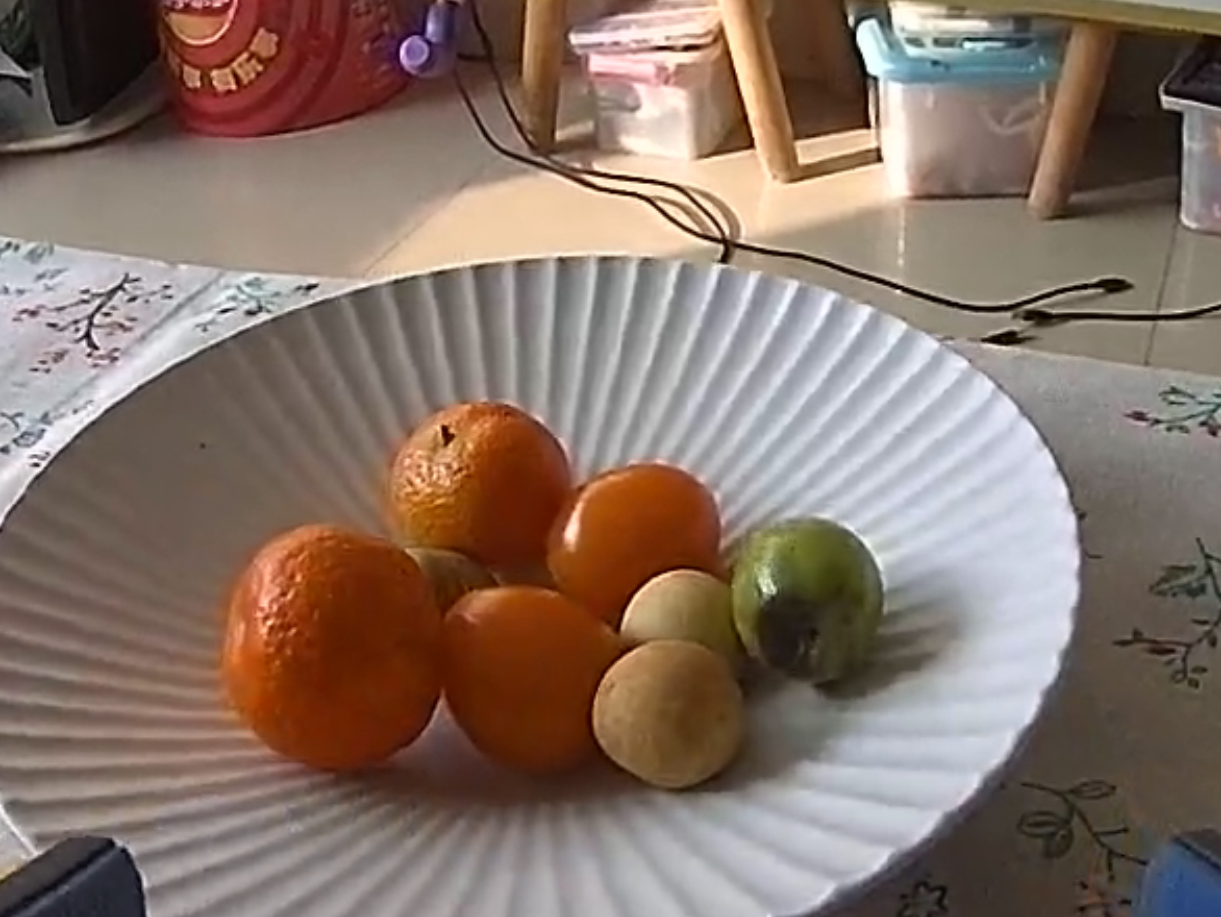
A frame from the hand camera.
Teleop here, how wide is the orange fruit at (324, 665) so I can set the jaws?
38 millimeters

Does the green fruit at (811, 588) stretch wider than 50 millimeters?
no

